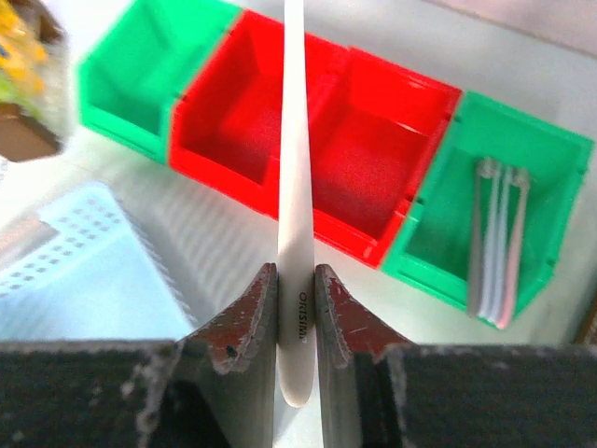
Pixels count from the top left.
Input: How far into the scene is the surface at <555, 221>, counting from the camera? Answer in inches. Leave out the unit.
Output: 13.0
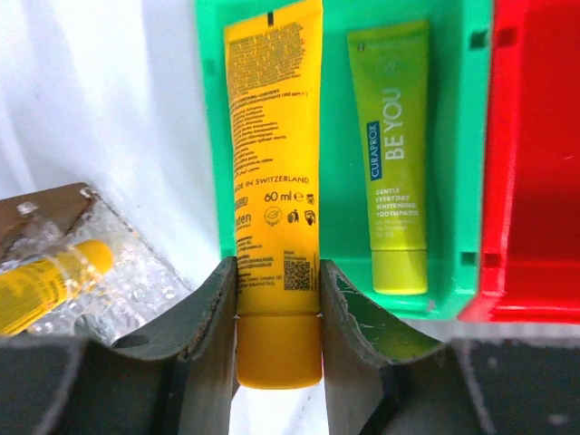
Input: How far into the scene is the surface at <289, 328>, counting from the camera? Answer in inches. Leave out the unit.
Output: 4.9
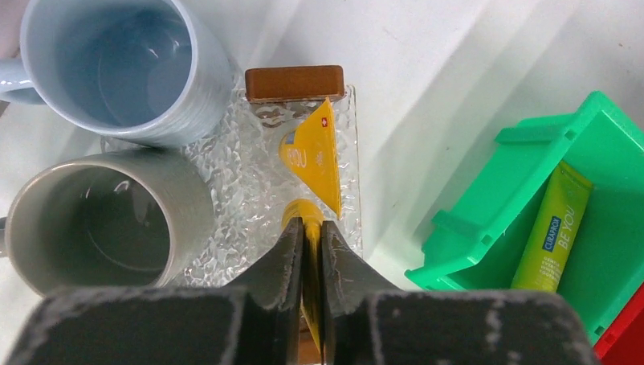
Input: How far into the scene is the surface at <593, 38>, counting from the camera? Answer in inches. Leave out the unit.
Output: 12.2
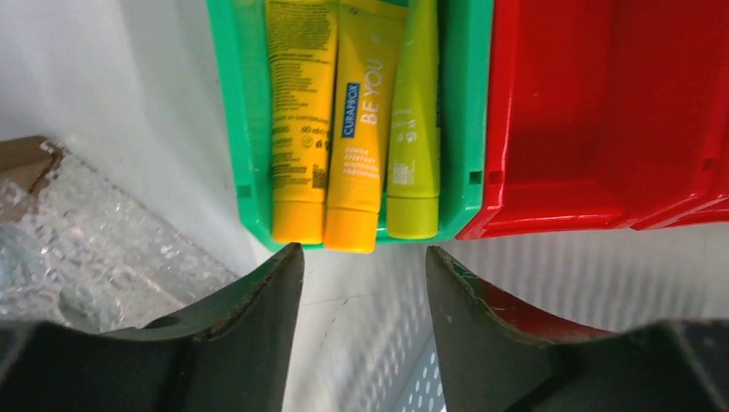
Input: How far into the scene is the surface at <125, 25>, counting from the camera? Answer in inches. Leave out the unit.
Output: 8.6
